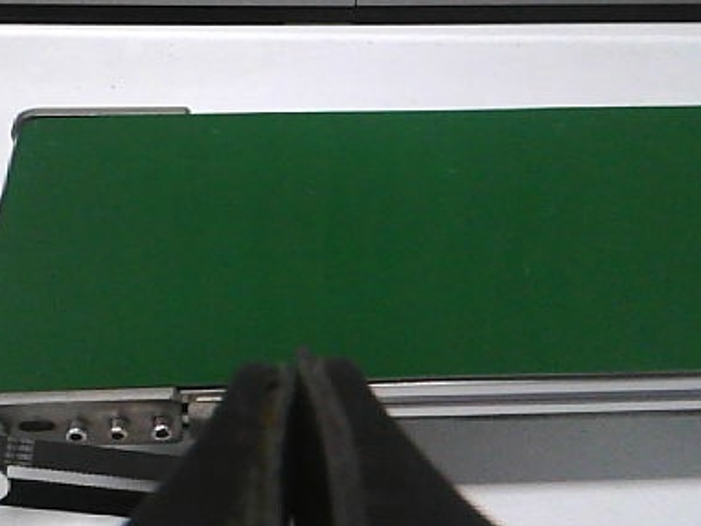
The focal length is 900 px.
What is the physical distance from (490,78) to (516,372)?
281mm

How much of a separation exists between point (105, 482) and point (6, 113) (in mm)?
282

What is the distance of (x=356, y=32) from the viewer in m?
0.583

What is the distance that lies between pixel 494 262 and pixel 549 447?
85mm

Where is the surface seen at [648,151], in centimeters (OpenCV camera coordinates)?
(13.2, -5.0, 41.0)

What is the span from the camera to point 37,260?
1.121 ft

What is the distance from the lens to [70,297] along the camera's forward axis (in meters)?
0.330

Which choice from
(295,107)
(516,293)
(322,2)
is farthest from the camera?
(322,2)

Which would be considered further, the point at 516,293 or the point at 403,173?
the point at 403,173

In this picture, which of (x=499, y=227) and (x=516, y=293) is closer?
(x=516, y=293)

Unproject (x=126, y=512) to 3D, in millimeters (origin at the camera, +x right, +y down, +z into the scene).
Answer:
(-79, 87, 317)

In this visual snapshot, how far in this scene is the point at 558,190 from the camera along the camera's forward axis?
1.274 feet

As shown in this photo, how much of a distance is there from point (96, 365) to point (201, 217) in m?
0.080

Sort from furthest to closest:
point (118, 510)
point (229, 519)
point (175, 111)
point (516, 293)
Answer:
1. point (175, 111)
2. point (516, 293)
3. point (118, 510)
4. point (229, 519)

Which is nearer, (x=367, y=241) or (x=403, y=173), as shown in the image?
(x=367, y=241)

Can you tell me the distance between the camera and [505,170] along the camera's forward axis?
39.5 cm

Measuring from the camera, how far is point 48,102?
0.513 meters

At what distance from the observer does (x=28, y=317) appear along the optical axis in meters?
0.323

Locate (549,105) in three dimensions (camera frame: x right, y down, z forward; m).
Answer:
(0.118, -0.094, 0.543)

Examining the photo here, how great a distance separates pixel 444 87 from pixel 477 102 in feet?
0.075

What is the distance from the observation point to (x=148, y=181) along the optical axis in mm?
376

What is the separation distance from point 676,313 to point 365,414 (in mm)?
274

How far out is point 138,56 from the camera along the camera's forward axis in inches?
21.62
